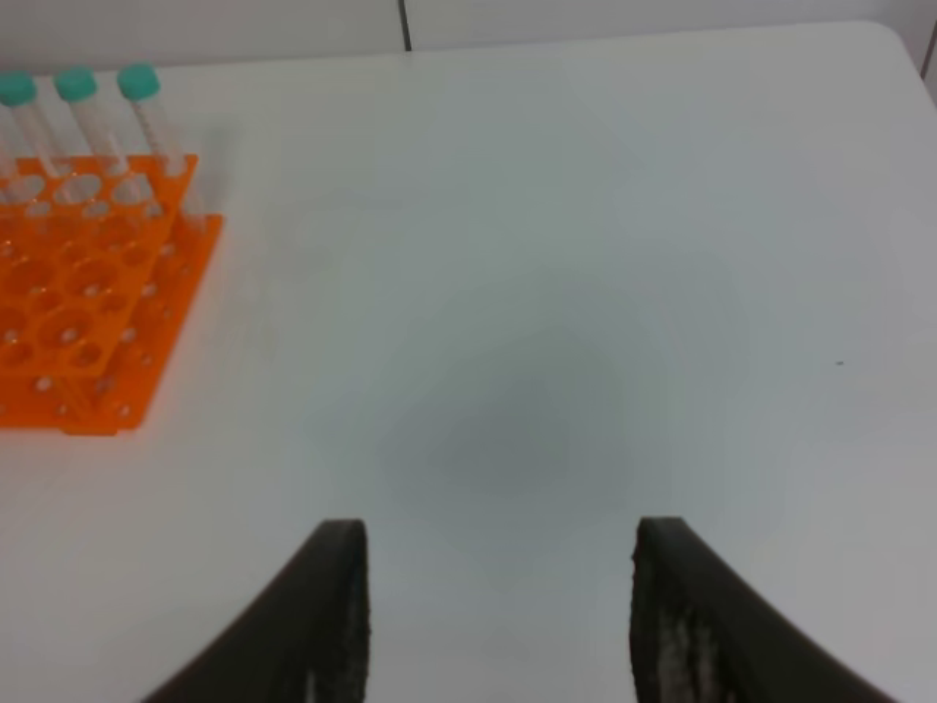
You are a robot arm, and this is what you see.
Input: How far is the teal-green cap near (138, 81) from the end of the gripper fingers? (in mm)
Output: about 427 millimetres
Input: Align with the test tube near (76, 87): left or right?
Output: left
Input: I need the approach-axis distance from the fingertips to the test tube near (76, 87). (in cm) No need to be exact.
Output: about 40 centimetres
